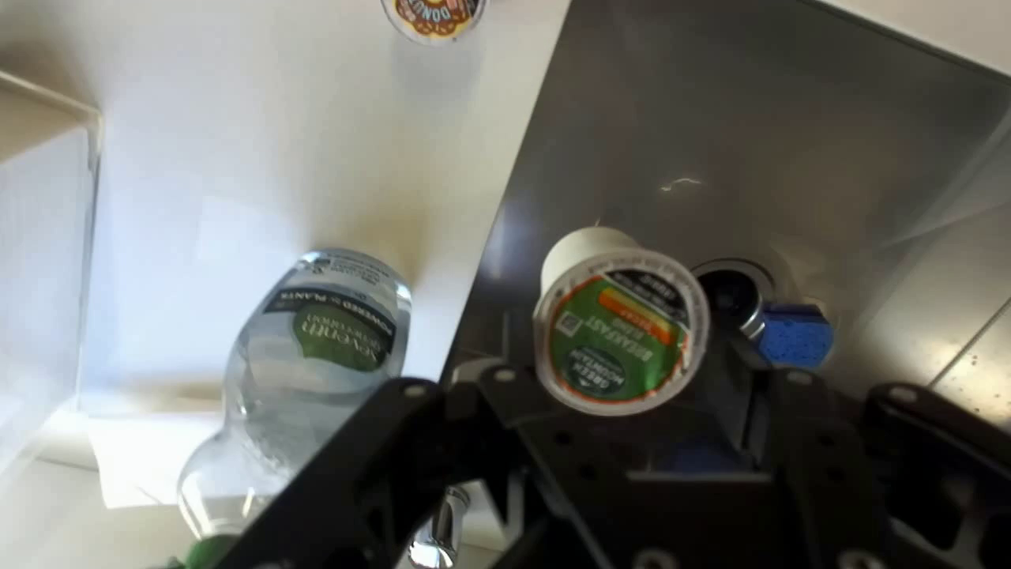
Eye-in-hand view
What's the actual width across the pod? (Unit: centimetres) Number only. Answer: 4.9
Estimate how far from the lens the pod is. (Unit: centimetres) Number only. Answer: 15.9
